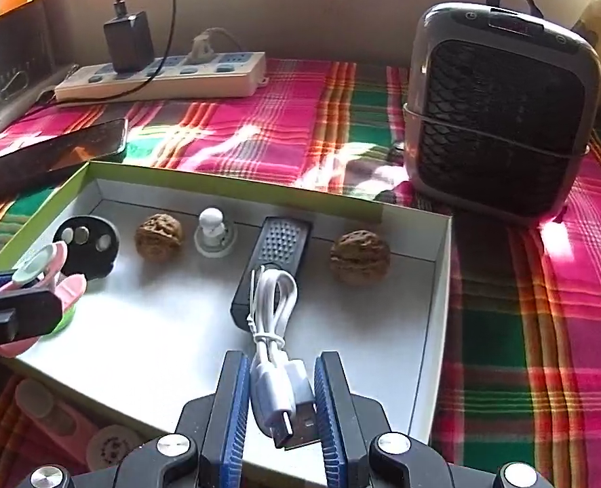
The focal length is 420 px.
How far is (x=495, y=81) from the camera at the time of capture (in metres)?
0.20

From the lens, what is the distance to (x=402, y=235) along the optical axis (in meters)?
0.23

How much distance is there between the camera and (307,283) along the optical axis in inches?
8.87

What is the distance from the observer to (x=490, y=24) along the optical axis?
18.8 cm

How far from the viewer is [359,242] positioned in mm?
208

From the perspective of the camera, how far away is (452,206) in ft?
0.88

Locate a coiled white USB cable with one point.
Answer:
(277, 340)

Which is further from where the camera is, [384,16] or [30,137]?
[384,16]

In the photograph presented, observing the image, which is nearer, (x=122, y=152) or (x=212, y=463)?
(x=212, y=463)

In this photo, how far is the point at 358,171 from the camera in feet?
0.98

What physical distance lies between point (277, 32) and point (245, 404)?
51.3cm

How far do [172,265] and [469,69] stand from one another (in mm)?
204

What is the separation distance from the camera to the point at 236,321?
19.7 cm

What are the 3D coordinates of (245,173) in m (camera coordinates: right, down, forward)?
(-0.039, -0.051, 0.299)

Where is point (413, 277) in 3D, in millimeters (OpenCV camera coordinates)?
(63, 18, 226)

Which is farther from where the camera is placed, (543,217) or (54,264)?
(543,217)

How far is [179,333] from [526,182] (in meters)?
0.22

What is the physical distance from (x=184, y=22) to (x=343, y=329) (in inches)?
19.91
